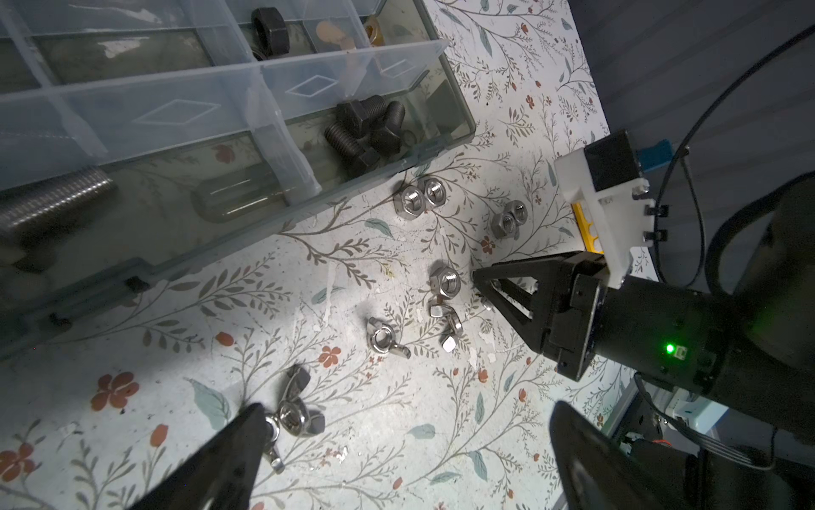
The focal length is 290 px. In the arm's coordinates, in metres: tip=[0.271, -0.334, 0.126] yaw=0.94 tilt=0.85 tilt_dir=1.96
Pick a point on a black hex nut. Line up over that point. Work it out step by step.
Black hex nut: at (267, 20)
Where the gripper would land: (317, 375)
Gap right in the picture ≈ -0.053 m
Gap up in the picture ≈ 0.204 m
Picture right, in the arm's axes = (cos(yaw), sin(yaw)) = (cos(0.94), sin(0.94)) = (0.590, 0.808)
Picture up, in the arm's axes = (-sin(yaw), cos(yaw)) = (-0.808, 0.590)
Move = gap right × picture right + gap up × picture up = -0.053 × (0.590, 0.808) + 0.204 × (-0.808, 0.590) = (-0.196, 0.078) m
New position = tip + move = (0.271, -0.334) + (-0.196, 0.078) = (0.075, -0.256) m
Length of the move = √((-0.196)² + 0.078²) = 0.211 m
Lined up before the move (within 0.02 m)? 0.211 ≥ 0.02, so no
